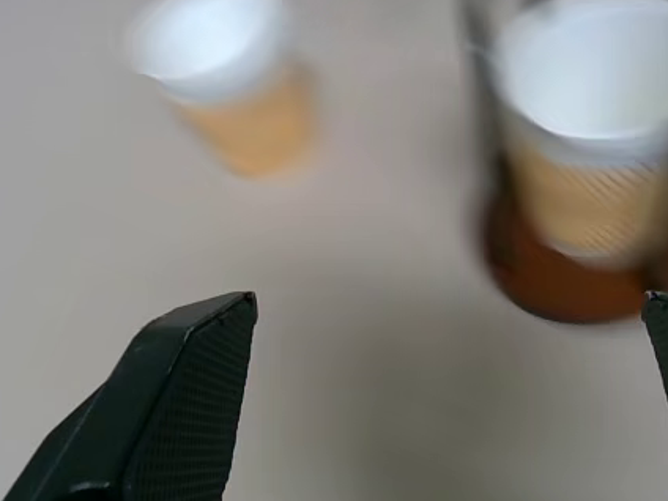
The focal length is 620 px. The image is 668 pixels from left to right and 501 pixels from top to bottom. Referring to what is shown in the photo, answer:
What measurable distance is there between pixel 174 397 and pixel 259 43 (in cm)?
24.9

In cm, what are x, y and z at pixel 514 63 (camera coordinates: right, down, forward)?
(6.4, -6.6, 21.7)

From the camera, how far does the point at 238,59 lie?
28.9cm

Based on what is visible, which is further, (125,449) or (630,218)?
(630,218)

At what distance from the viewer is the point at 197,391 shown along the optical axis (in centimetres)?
7.7

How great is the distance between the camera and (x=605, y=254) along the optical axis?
249 mm

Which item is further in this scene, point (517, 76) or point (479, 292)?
point (479, 292)

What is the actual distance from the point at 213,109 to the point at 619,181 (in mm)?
187

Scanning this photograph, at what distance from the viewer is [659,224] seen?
0.238 metres

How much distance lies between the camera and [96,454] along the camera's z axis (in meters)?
0.062

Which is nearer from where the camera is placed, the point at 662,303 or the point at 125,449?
the point at 125,449

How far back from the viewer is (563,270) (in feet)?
0.867

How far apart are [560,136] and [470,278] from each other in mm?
104

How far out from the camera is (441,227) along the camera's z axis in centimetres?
30.3

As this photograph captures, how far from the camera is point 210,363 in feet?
0.269

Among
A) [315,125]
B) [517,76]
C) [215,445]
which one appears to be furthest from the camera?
[315,125]

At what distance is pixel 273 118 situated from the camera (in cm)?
31.7

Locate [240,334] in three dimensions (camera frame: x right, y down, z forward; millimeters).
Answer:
(-14, 13, 96)

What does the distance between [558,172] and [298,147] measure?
0.166 meters

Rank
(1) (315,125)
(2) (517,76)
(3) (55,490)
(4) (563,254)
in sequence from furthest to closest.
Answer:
(1) (315,125) → (4) (563,254) → (2) (517,76) → (3) (55,490)

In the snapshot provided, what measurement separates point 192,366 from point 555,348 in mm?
210

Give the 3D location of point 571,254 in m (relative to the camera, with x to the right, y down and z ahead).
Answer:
(0.102, 0.002, 0.261)
